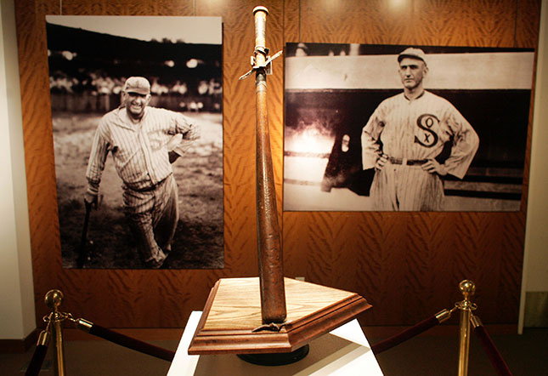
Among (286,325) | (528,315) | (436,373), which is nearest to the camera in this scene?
(286,325)

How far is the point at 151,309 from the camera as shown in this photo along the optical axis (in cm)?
280

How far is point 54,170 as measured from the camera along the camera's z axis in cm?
267

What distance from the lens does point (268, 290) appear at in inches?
43.5

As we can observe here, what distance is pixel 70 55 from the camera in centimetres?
258

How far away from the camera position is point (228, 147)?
2697 millimetres

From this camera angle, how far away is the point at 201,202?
2.72m

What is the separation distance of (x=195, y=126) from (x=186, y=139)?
134 mm

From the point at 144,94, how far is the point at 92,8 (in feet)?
2.62

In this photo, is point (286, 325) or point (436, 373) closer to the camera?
point (286, 325)

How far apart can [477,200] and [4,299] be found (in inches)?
163

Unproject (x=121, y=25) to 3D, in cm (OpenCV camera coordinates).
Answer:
(-124, -131, 256)

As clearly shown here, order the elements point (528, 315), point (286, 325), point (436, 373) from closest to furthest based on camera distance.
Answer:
point (286, 325) < point (436, 373) < point (528, 315)

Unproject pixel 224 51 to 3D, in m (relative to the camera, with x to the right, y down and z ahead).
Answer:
(-0.41, -1.14, 2.63)

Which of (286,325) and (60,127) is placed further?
(60,127)

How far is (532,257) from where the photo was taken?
2.94 meters

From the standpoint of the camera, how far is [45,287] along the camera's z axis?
2793 millimetres

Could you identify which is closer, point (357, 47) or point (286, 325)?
point (286, 325)

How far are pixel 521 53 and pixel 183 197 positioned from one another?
314 cm

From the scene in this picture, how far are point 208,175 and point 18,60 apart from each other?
71.5 inches

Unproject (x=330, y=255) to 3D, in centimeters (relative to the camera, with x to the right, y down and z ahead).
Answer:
(51, 60, 280)

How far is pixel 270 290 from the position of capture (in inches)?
43.4

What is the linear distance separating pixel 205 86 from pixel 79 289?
208 centimetres
